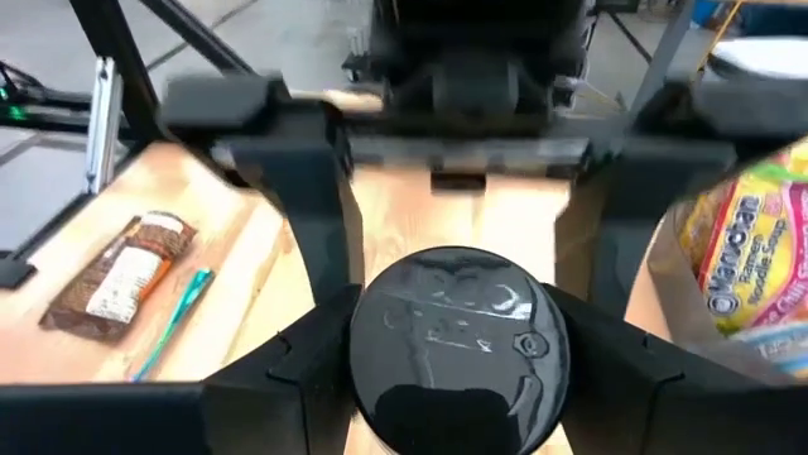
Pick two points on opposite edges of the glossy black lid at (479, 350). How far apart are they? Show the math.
Actual size ≈ 4.1 cm
Edge pixels: (349, 350), (568, 350)
Size in pixels = 568 - 349 = 219 px
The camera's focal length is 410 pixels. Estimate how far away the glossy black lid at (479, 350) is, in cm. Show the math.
Distance from the camera = focal length * actual size / size in pixels = 410 * 4.1 / 219 = 7.7 cm
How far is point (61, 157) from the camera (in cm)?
50.6
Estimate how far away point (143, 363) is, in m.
0.313
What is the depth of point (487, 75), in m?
0.115
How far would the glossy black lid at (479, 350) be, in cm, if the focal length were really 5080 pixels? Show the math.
Distance from the camera = focal length * actual size / size in pixels = 5080 * 4.1 / 219 = 95.1 cm
